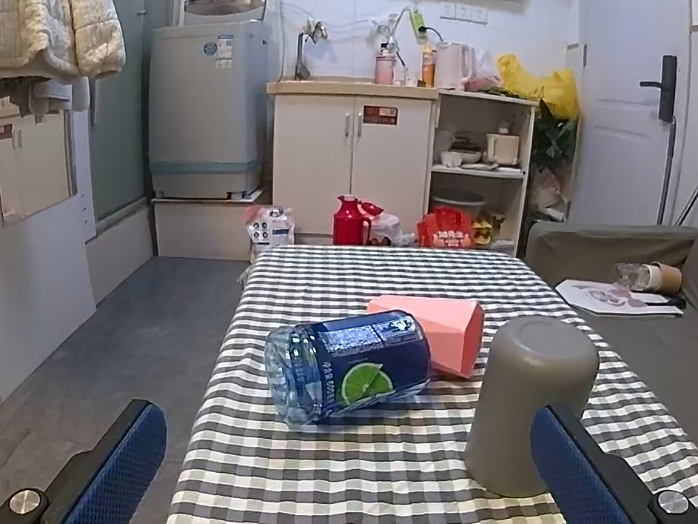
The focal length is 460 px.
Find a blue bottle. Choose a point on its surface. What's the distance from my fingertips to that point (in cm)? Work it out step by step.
Where the fingertips would meet: at (345, 395), depth ≈ 13.1 cm
Blue bottle: at (336, 366), depth ≈ 30.2 cm
Forward = object depth - fingertip depth = 30.2 - 13.1 = 17.1 cm
Right of the fingertips ≈ -0.6 cm
Down from the fingertips ≈ 2.5 cm
Straight-line distance = √(forward² + right² + down²) = √(17.1² + (-0.6)² + 2.5²) = 17.3 cm
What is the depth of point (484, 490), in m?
0.265
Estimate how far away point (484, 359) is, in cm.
41.4
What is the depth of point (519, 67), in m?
2.071
